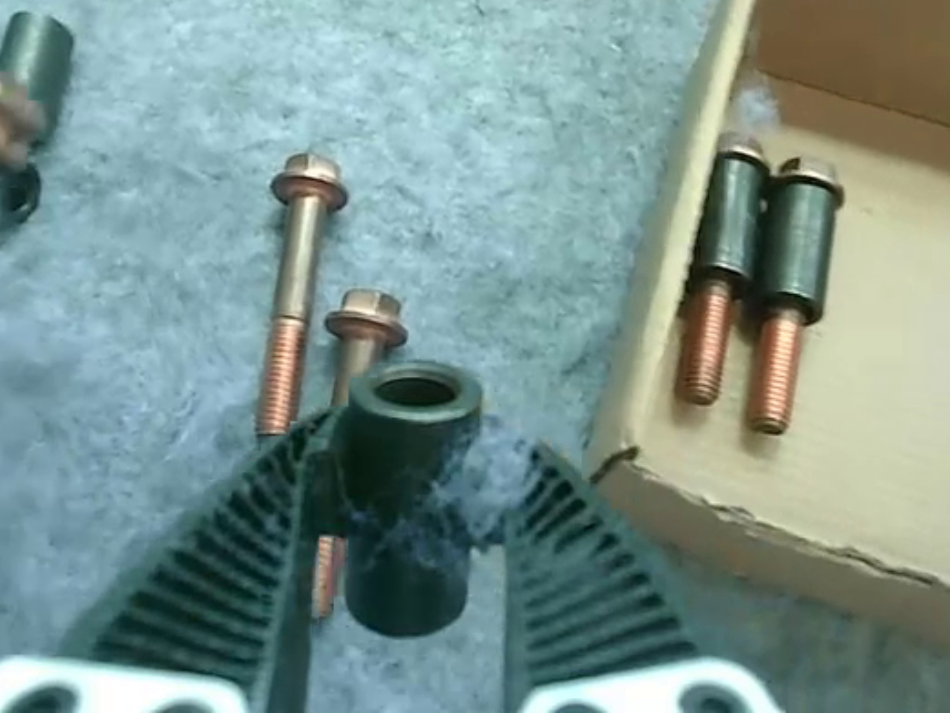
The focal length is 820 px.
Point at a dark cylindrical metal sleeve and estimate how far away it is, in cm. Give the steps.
Pixel: (409, 420)
Edges: (409, 363), (409, 635)
Span in the image = 635 − 363 = 272 px
Actual span ≈ 3.7 cm
Depth = focal length × actual span ÷ span in the image = 820 × 3.7 ÷ 272 = 11.2 cm
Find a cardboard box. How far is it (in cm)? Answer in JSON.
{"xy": [879, 511], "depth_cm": 19.5}
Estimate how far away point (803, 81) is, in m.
0.254
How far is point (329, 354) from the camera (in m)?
0.208
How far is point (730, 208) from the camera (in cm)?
21.1
